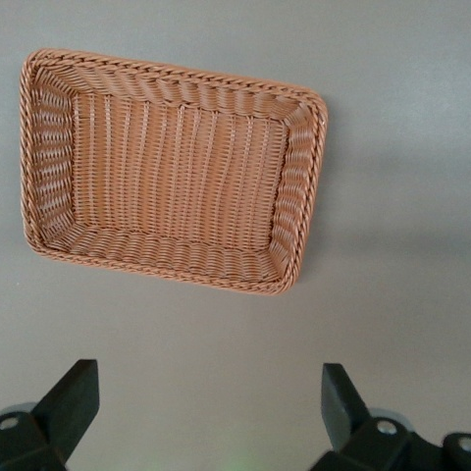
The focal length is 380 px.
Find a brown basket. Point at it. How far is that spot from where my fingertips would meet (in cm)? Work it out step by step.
Where the fingertips would meet: pixel (210, 383), depth ~ 16.4 cm
Brown basket: pixel (165, 171), depth ~ 49.4 cm
Ahead = object depth - fingertip depth = 49.4 - 16.4 = 33.0 cm
Right of the fingertips ~ -8.0 cm
Down from the fingertips ~ -15.1 cm
Distance = sqrt(ahead**2 + right**2 + down**2) = sqrt(33.0**2 + (-8.0)**2 + (-15.1)**2) = 37.2 cm
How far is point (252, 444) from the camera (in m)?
0.62
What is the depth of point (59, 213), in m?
0.50
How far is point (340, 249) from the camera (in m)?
0.52
